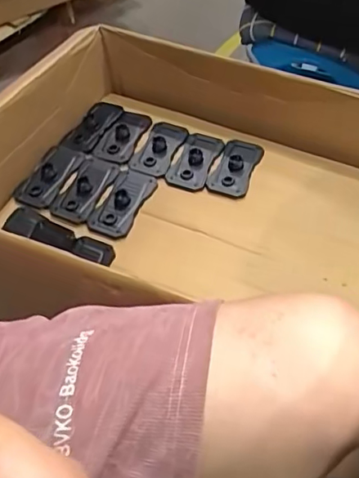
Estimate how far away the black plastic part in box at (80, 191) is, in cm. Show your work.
Edges: (103, 162), (63, 219)
True size ≈ 10.1 cm
Size in pixels = √((103 - 63)² + (219 - 162)²) = 70 px
Focal length ≈ 500 px
Distance = focal length · true size / size in pixels = 500 · 10.1 / 70 = 72.1 cm
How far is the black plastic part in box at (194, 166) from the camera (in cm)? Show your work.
Edges: (206, 135), (180, 188)
True size ≈ 8.9 cm
Size in pixels = √((206 - 180)² + (188 - 135)²) = 59 px
Distance = focal length · true size / size in pixels = 500 · 8.9 / 59 = 75.4 cm
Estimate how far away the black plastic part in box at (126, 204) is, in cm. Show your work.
Edges: (141, 173), (102, 235)
True size ≈ 10.2 cm
Size in pixels = √((141 - 102)² + (235 - 173)²) = 73 px
Distance = focal length · true size / size in pixels = 500 · 10.2 / 73 = 69.9 cm
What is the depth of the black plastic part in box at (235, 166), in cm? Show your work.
Edges: (246, 142), (223, 195)
True size ≈ 8.7 cm
Size in pixels = √((246 - 223)² + (195 - 142)²) = 58 px
Distance = focal length · true size / size in pixels = 500 · 8.7 / 58 = 75.0 cm
